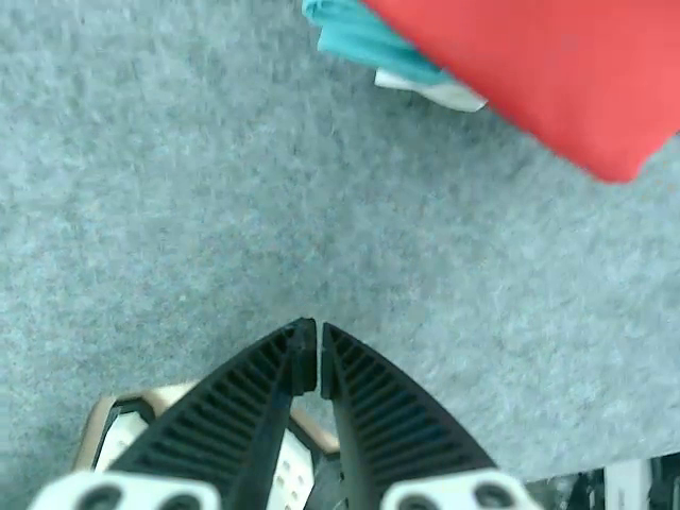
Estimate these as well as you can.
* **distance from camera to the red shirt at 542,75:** 15.5 cm
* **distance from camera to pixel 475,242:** 23.7 cm
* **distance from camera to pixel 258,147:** 21.6 cm
